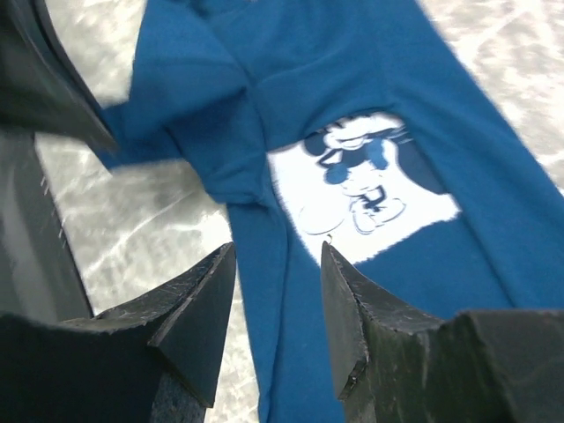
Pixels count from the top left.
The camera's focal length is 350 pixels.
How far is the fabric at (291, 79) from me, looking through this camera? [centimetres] 34.0 cm.
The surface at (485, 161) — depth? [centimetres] 30.8 cm.
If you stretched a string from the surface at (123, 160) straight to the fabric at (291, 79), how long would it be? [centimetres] 18.0 cm.
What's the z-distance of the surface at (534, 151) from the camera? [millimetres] 311 mm.
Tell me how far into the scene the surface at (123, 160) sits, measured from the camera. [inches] 13.0 in.
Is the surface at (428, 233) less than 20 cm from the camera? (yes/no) No.
